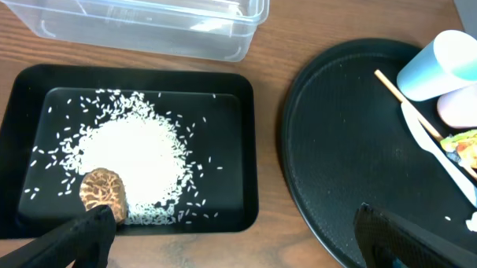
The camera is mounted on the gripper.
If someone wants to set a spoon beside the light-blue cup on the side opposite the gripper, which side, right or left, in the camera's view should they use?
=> right
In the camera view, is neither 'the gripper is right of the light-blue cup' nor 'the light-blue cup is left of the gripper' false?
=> no
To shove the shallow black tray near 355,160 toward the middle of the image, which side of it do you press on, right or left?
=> right
